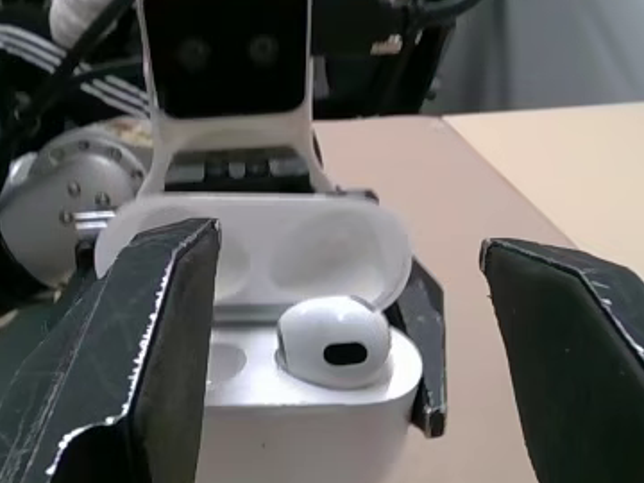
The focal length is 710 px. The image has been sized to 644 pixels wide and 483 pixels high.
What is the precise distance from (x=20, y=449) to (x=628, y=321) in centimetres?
5.8

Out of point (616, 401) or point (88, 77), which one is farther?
point (88, 77)

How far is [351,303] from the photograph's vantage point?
13.0cm

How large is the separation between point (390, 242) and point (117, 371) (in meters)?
0.082

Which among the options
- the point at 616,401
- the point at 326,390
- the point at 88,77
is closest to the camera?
the point at 616,401

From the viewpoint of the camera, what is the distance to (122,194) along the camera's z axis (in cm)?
26.4

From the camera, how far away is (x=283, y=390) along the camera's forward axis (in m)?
0.126

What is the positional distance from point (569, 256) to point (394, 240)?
54mm

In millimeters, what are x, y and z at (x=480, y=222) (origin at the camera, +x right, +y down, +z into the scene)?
(127, -16, 576)

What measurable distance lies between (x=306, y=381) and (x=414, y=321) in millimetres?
40

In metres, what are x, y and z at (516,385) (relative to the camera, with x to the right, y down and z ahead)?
(0.026, 0.019, 0.097)

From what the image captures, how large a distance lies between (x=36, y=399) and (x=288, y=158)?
0.136 meters

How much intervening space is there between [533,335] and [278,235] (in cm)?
6.3

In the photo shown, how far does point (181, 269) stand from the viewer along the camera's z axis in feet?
0.254

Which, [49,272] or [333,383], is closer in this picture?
[333,383]

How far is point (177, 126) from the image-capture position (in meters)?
0.181

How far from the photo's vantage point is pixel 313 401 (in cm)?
12.4

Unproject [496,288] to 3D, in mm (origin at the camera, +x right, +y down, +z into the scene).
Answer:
(25, 7, 103)

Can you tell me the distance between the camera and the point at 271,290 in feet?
0.467

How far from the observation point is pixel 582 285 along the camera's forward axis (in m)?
0.077

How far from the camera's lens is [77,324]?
2.68 inches

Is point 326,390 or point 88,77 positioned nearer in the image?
point 326,390

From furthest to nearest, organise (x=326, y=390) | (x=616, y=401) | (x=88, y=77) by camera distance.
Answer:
(x=88, y=77)
(x=326, y=390)
(x=616, y=401)
